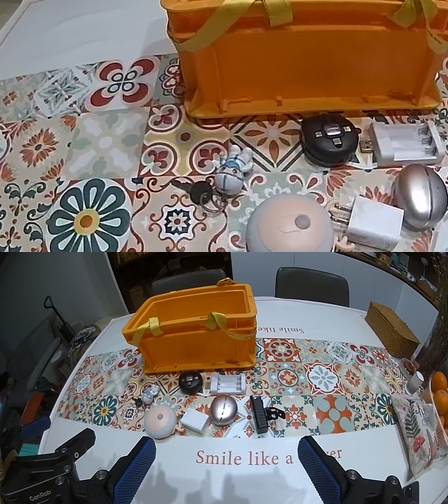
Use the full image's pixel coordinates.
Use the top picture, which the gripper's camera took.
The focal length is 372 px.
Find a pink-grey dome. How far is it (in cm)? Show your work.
Position in the image: (287, 238)
Edges: (245, 235), (334, 235)
Apparent size = 334 − 245 = 89 px
Actual size ≈ 7.1 cm
Depth = focal length × actual size ÷ apparent size = 372 × 7.1 ÷ 89 = 29.7 cm
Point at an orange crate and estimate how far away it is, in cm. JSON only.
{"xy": [317, 21], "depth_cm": 29.5}
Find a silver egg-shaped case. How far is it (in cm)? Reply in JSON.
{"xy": [420, 196], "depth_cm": 29.6}
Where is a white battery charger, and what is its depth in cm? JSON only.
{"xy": [408, 142], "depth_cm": 35.8}
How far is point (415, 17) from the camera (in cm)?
27.4
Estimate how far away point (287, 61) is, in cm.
34.0
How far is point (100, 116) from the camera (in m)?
0.420
